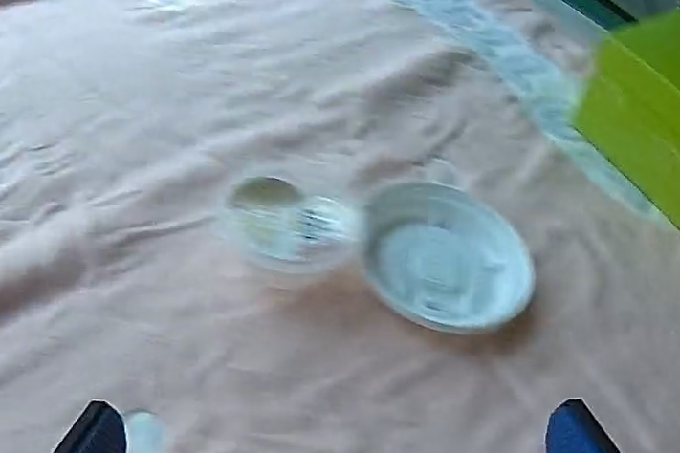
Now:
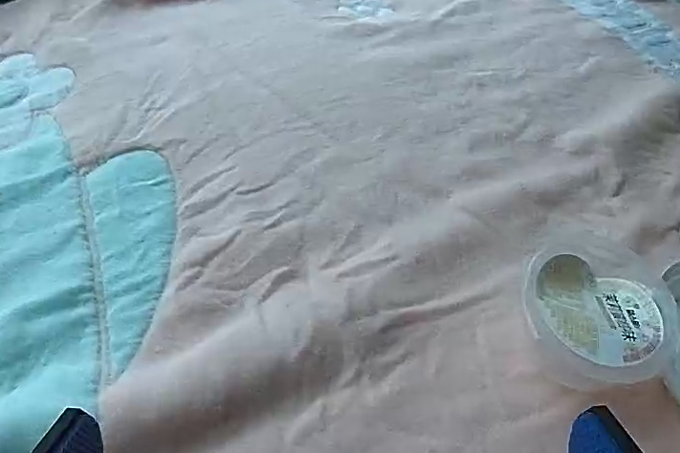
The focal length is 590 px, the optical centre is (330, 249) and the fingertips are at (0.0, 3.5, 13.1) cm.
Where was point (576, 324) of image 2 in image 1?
[261, 228]
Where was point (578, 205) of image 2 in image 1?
[316, 146]
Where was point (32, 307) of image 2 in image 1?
out of view
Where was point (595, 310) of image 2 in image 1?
[286, 219]
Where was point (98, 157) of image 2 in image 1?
out of view
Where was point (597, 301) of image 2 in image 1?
[292, 213]
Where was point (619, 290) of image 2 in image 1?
[319, 205]
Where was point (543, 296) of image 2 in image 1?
[235, 208]
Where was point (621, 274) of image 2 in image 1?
[329, 195]
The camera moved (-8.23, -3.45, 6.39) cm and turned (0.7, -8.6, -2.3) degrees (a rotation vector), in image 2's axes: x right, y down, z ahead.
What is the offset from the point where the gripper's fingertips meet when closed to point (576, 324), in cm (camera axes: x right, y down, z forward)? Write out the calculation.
In image 1: (261, 228)
Lens distortion: too large to triangulate
Depth ≈ 20.4 cm
Right of the camera ≈ 9.2 cm
Down from the camera ≈ 2.8 cm
Offset = (right, down, depth) - fingertips = (9.2, 2.8, 20.4) - (0.0, 3.5, 13.1) = (9.2, -0.7, 7.3) cm
Between the fingers? no
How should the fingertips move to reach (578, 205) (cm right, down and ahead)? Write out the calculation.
In image 1: (316, 146)
Lens distortion: too large to triangulate
Depth ≈ 28.9 cm
Right of the camera ≈ 13.0 cm
Down from the camera ≈ -2.3 cm
Offset = (right, down, depth) - fingertips = (13.0, -2.3, 28.9) - (0.0, 3.5, 13.1) = (13.0, -5.8, 15.8) cm
Between the fingers? no
